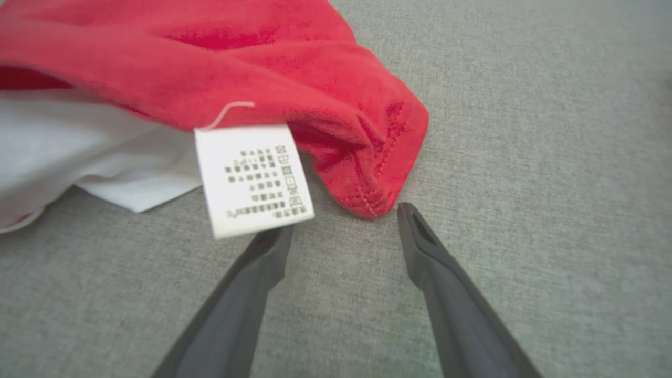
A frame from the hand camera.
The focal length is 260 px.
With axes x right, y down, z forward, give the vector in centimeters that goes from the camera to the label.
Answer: -2.1, 0.0, 6.8
